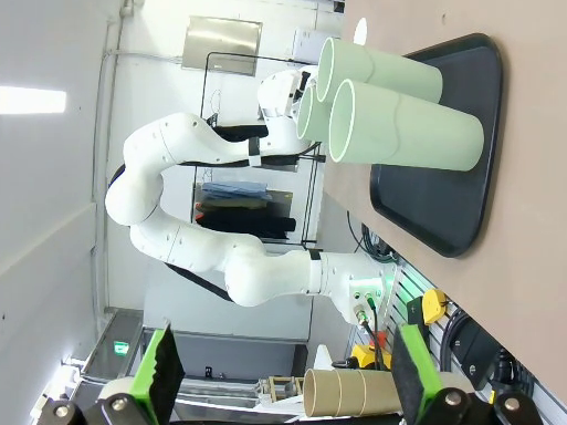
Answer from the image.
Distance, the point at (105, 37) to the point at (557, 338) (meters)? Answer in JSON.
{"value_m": 4.43}
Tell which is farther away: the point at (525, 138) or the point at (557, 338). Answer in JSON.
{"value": "point at (525, 138)"}
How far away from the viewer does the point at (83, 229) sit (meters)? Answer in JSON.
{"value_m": 3.67}
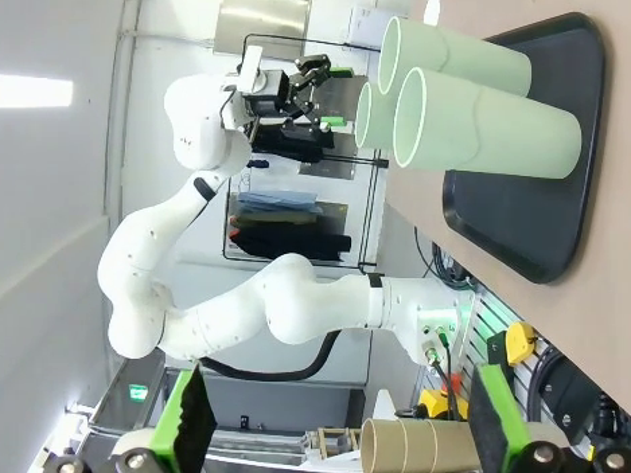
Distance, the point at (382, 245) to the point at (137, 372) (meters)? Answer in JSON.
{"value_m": 2.61}
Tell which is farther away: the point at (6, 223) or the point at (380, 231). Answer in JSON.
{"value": "point at (380, 231)"}
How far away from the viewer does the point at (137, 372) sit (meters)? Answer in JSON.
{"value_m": 4.36}
